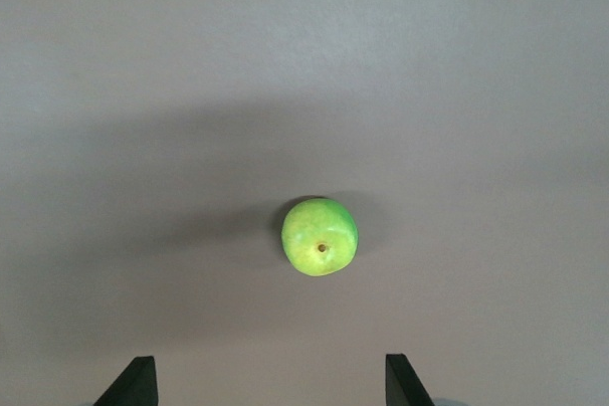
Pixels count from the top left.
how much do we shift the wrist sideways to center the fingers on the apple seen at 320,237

3.7 centimetres to the right

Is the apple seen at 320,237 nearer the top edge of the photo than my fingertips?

yes

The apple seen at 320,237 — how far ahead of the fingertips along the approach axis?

23.8 centimetres

